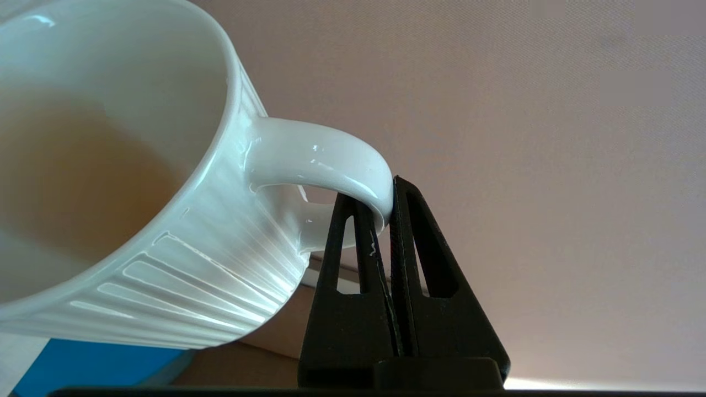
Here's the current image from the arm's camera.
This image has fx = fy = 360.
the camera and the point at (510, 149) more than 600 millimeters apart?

no

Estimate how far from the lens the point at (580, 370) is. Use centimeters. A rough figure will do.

It's roughly 54 centimeters from the lens.

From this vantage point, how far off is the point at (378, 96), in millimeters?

Its depth is about 315 millimeters.

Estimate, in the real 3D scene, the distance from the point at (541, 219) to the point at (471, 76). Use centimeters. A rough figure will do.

approx 17 centimeters

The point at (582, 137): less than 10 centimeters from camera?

no

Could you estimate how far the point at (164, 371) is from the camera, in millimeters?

653 millimeters or so.

